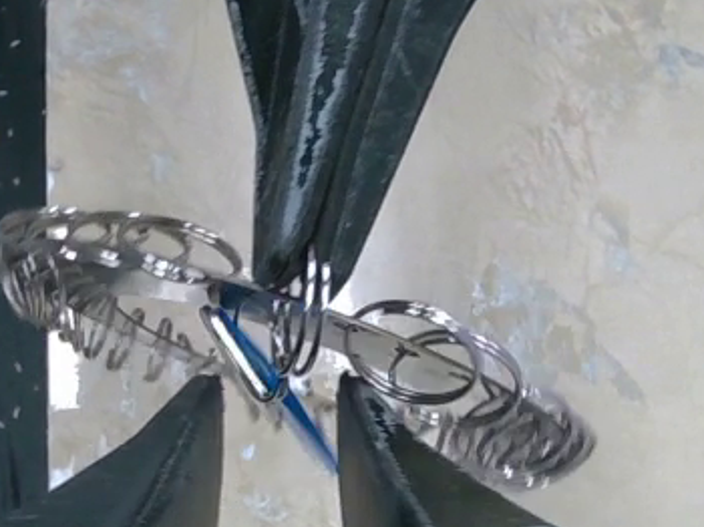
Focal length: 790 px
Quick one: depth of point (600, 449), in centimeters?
45.4 centimeters.
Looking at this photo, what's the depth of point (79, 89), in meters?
0.495 meters.
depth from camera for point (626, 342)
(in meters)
0.480 meters.
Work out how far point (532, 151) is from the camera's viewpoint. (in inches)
20.5 inches.
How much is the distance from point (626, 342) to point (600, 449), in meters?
0.067 meters.
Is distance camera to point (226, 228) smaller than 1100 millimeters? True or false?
True.
